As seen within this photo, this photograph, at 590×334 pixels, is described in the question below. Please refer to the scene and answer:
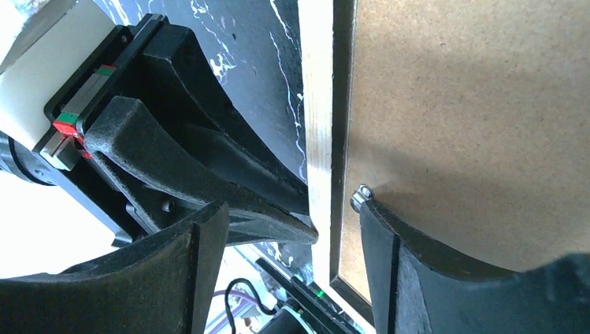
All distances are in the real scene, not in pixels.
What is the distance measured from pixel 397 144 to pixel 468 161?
2.6cm

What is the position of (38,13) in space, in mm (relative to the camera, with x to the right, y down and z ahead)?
(-59, -35, 80)

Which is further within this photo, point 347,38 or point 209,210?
point 209,210

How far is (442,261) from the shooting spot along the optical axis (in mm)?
78

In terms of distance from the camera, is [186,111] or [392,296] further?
[186,111]

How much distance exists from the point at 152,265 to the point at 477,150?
92mm

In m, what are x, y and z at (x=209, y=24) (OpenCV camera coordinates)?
(-0.049, -0.083, 0.199)

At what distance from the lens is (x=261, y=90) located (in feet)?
0.636

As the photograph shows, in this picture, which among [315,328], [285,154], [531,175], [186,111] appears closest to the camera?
[531,175]

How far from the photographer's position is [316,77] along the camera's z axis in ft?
0.405

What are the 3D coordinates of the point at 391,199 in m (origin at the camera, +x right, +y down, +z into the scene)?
(0.040, 0.013, 0.139)

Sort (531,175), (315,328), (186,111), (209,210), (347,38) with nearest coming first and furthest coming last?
(531,175)
(347,38)
(209,210)
(186,111)
(315,328)

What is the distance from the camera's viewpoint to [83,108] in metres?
0.117

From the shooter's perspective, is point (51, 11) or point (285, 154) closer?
point (51, 11)

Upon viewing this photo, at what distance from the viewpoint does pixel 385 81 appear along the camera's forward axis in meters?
0.109

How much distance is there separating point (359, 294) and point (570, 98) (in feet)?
0.560

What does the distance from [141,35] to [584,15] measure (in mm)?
142

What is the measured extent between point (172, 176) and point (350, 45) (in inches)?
3.25

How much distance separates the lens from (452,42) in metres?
0.085

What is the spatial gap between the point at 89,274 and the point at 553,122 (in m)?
0.106

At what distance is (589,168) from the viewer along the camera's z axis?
7.5 cm

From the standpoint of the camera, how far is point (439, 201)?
4.67 inches

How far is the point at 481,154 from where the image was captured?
96 millimetres
